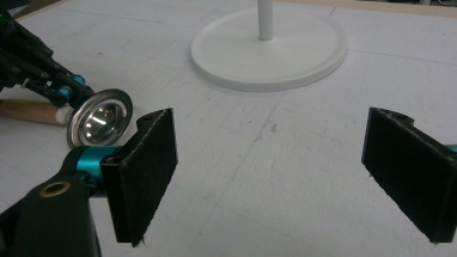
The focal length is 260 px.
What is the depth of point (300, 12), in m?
0.401
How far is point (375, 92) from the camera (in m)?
0.264
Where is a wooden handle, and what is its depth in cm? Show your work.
Pixel: (38, 111)
Opposite edges: (28, 119), (30, 100)
Size in pixels = sqrt((30 - 28)^2 + (119 - 100)^2) = 19 px
Physical size: about 2.1 cm
Distance = focal length * physical size / size in pixels = 260 * 2.1 / 19 = 28.7 cm
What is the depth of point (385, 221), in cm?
17.1
